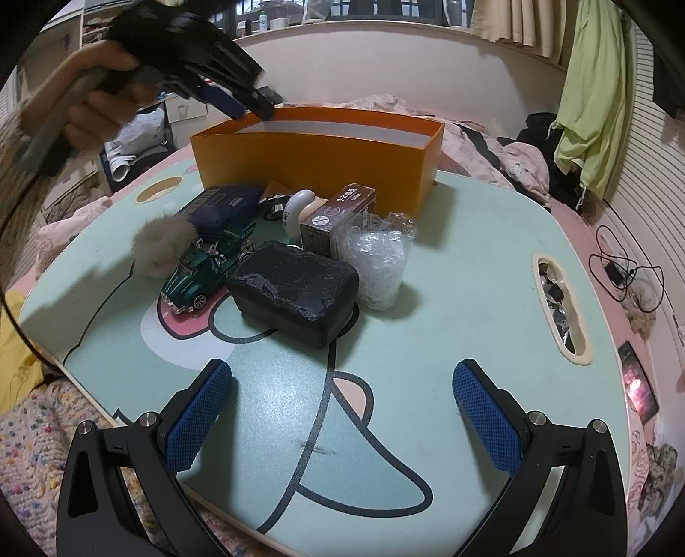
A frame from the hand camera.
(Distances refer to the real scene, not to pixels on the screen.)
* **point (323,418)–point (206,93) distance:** 0.27 m
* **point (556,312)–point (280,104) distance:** 1.65 m
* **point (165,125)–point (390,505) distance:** 1.89 m
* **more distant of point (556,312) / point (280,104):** point (280,104)
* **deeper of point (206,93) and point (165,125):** point (165,125)
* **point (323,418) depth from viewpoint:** 0.10 m
